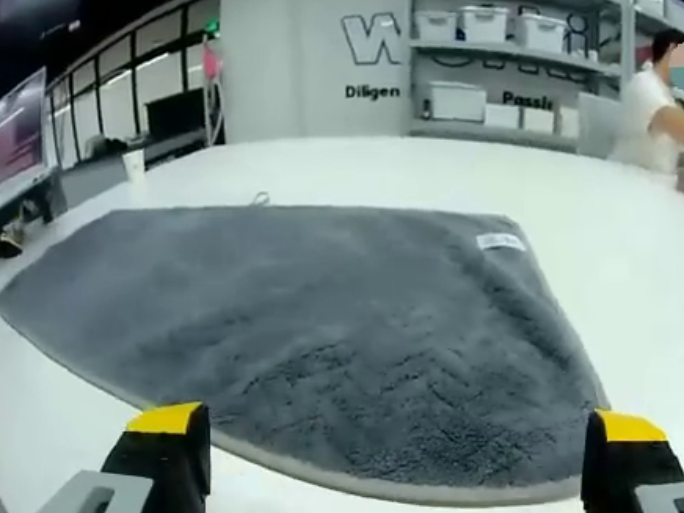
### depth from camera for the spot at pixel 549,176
58.7 centimeters

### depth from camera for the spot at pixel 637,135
78.4 centimeters

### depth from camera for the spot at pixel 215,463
14.0 centimeters

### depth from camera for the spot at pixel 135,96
358.3 centimeters

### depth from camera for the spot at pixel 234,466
13.8 centimeters

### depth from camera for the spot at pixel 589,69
168.9 centimeters

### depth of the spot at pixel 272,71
249.8 centimeters

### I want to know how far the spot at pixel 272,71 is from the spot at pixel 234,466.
295.7 centimeters

